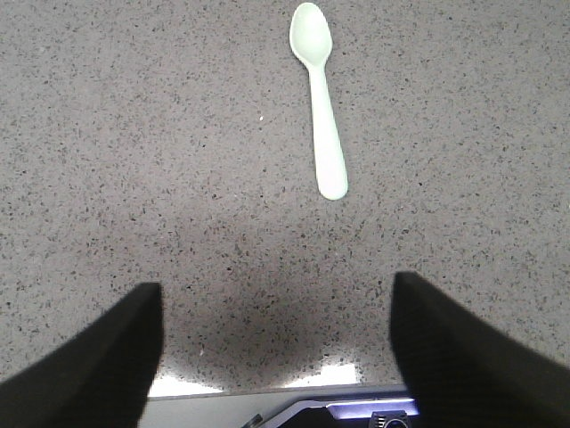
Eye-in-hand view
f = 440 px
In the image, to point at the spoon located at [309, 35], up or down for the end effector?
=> up
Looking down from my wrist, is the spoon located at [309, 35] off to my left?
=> no
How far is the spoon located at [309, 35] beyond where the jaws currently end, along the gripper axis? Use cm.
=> 26
